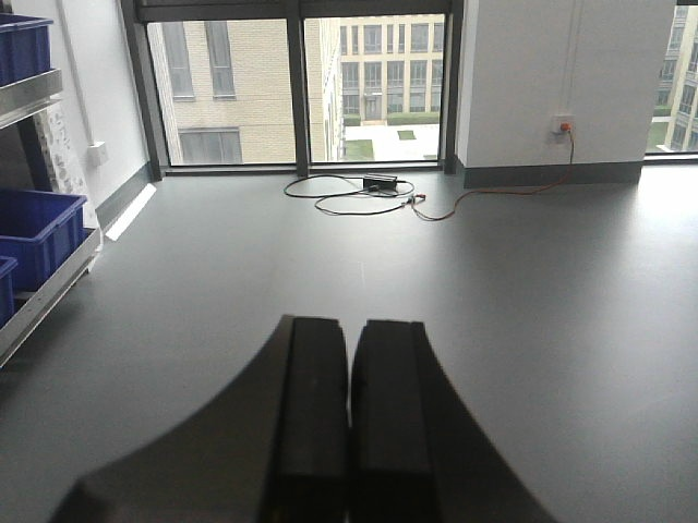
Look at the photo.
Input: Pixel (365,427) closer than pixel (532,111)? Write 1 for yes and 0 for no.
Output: 1
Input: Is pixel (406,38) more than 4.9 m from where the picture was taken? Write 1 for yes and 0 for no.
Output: 0
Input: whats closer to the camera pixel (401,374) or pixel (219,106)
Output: pixel (401,374)
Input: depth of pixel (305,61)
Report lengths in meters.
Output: roughly 2.87 m
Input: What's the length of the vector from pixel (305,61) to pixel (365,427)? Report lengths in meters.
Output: roughly 2.95 m
